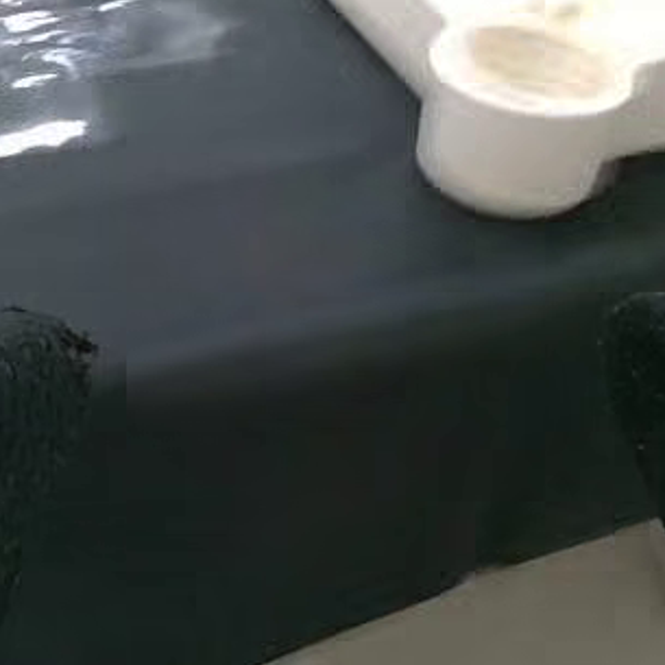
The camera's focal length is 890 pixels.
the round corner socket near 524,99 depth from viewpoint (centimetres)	24.9
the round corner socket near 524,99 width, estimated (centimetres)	5.6
